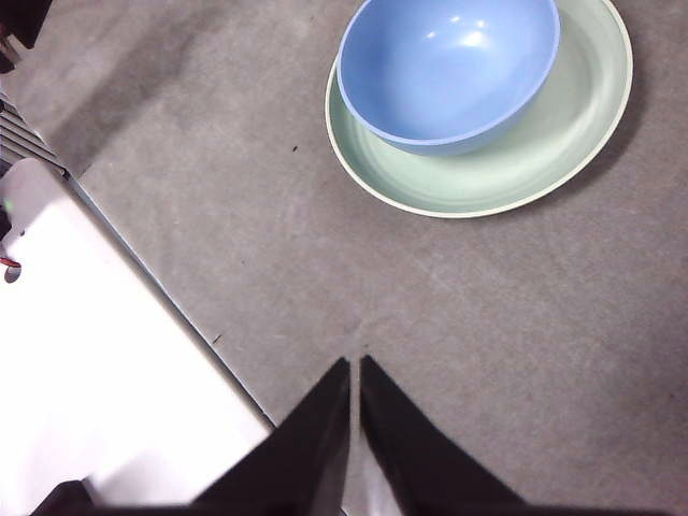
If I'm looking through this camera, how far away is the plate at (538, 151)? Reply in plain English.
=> The depth of the plate at (538, 151) is 31.4 centimeters.
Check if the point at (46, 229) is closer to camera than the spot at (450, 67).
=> no
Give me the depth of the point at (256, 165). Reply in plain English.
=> The camera depth at the point at (256, 165) is 38.9 centimeters.
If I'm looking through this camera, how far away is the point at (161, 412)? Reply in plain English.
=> In this image, the depth of the point at (161, 412) is roughly 35.0 centimeters.
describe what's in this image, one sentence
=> A blue bowl rests on a pale green plate on a grey-brown surface, with a white panel at the lower left and dark gripper fingers at the bottom.
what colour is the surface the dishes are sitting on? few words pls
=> Greyish brown
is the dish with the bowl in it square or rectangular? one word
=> Round
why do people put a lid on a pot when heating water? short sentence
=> A lid traps heat so the water boils faster.
